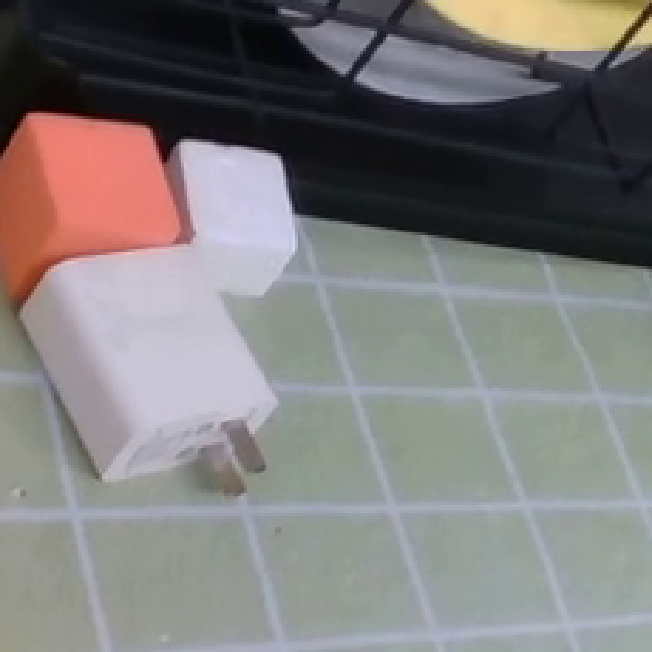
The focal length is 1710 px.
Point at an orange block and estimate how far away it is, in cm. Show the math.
Pixel: (80, 188)
Opposite edges: (46, 115), (93, 254)
Size in pixels = √((93 − 46)² + (254 − 115)²) = 147 px
Actual size ≈ 3.9 cm
Depth = focal length × actual size / size in pixels = 1710 × 3.9 / 147 = 45.4 cm
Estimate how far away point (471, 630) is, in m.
0.477
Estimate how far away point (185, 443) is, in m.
0.436
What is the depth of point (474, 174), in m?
0.554
